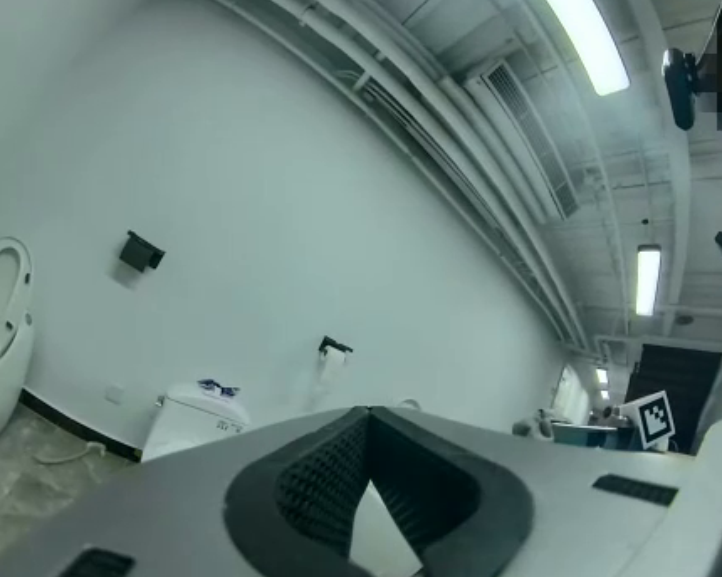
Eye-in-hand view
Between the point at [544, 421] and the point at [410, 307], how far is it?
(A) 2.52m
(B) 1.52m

B

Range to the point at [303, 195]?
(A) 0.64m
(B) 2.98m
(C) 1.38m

C

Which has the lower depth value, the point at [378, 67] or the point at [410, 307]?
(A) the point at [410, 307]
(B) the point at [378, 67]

B

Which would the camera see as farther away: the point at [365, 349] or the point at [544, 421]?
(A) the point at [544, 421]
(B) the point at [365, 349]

B

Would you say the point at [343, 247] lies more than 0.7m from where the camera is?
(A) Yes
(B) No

A

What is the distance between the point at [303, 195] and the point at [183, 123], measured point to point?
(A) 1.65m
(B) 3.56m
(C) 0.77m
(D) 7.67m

C

